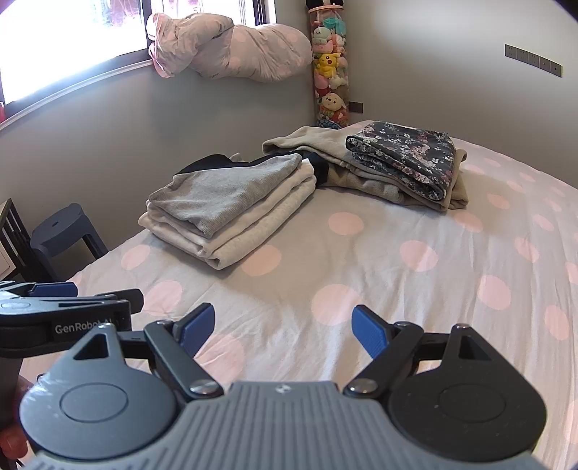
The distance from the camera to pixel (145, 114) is 108.4 centimetres.
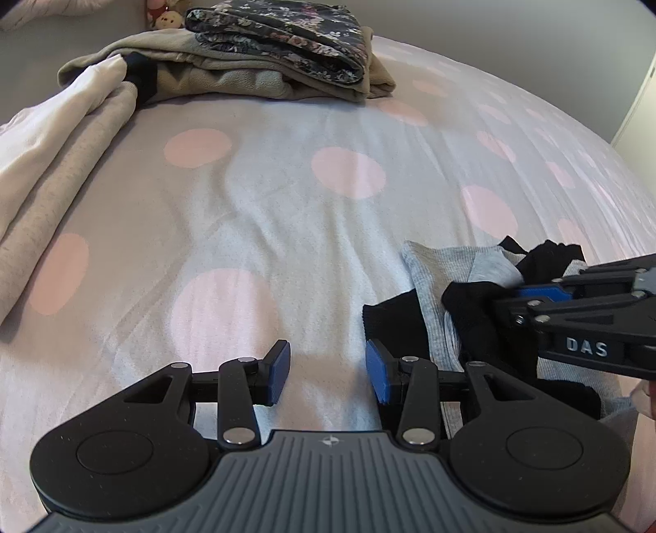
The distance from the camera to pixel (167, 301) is 17.4 centimetres.
